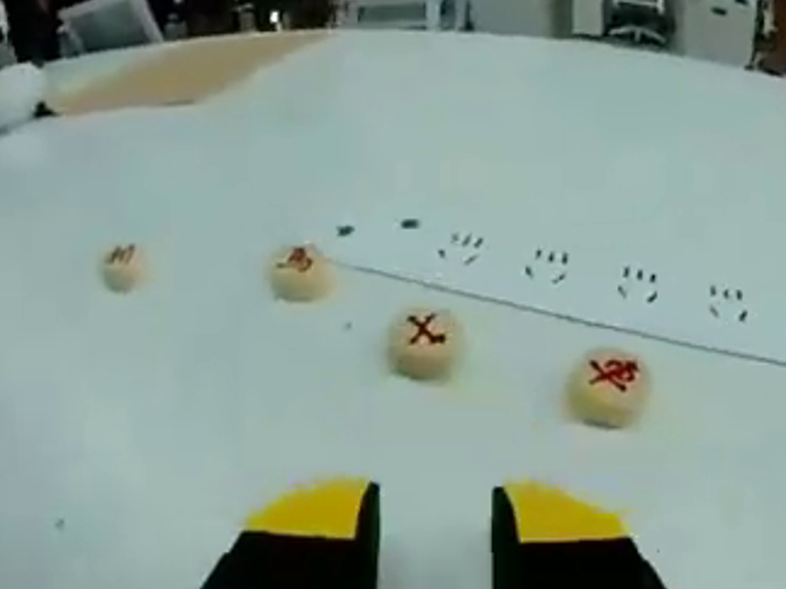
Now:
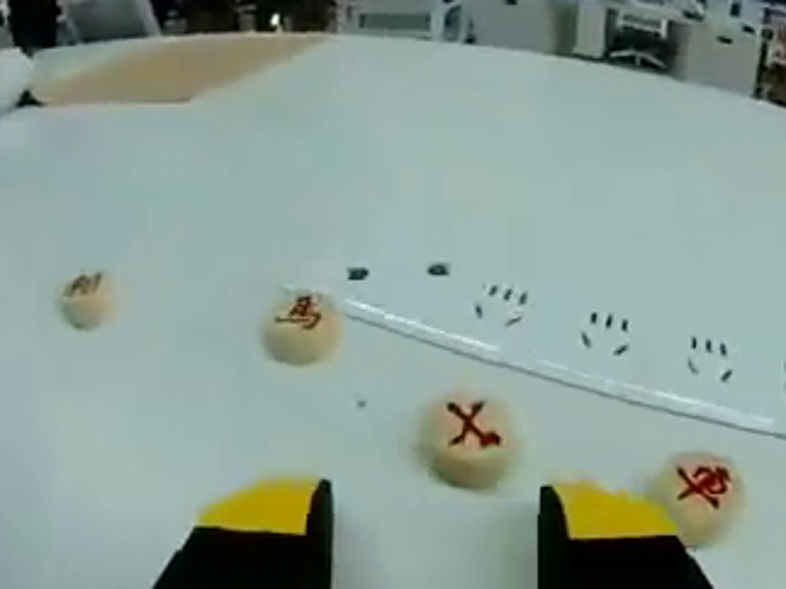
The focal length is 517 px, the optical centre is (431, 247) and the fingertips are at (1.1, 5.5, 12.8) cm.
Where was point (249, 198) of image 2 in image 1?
[256, 181]
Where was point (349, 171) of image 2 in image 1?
[343, 153]
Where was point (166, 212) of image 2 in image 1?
[184, 197]
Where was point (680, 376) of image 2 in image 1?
[615, 298]
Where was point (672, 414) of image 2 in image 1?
[613, 330]
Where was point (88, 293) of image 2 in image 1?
[124, 262]
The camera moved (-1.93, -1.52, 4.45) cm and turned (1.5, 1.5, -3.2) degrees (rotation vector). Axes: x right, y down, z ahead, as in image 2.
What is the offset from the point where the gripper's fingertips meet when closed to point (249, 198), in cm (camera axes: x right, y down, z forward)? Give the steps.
In image 1: (256, 181)
Lens distortion: too large to triangulate
Estimated depth ~ 28.5 cm
Right of the camera ~ -10.5 cm
Down from the camera ~ -2.8 cm
Offset = (right, down, depth) - fingertips = (-10.5, -2.8, 28.5) - (1.1, 5.5, 12.8) = (-11.6, -8.3, 15.7) cm
If I closed now, would that point be between the fingertips? no
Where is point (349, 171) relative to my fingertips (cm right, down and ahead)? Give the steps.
In image 1: (343, 153)
Lens distortion: too large to triangulate
Estimated depth ~ 31.9 cm
Right of the camera ~ -5.2 cm
Down from the camera ~ -4.8 cm
Offset = (right, down, depth) - fingertips = (-5.2, -4.8, 31.9) - (1.1, 5.5, 12.8) = (-6.3, -10.3, 19.1) cm
If I closed now, would that point be between the fingertips? no
